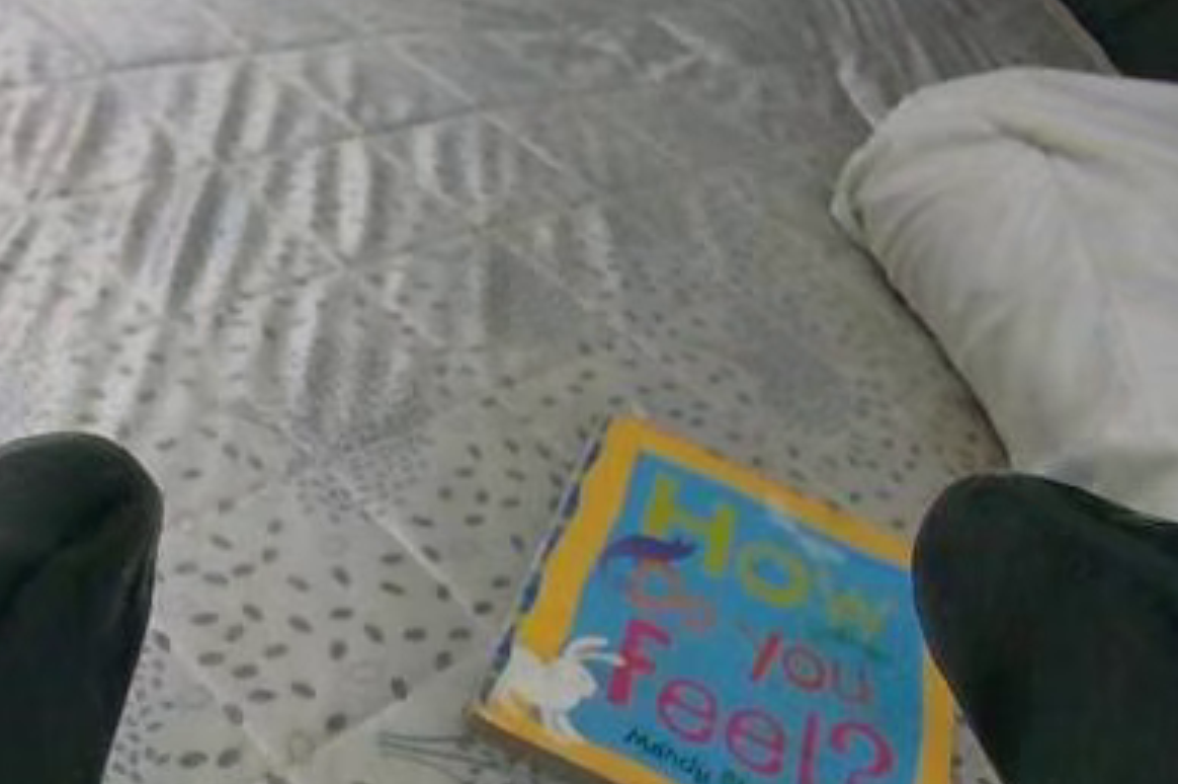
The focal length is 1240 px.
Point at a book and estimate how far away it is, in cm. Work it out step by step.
Location: (714, 651)
Edge pixels: (534, 564), (951, 755)
Apparent size = √((951 - 534)² + (755 - 564)²) = 459 px
Physical size ≈ 17.3 cm
Distance from the camera = focal length · physical size / apparent size = 1240 · 17.3 / 459 = 46.7 cm
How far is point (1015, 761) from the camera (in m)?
0.091
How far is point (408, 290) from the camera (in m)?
0.608
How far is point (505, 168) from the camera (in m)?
0.725
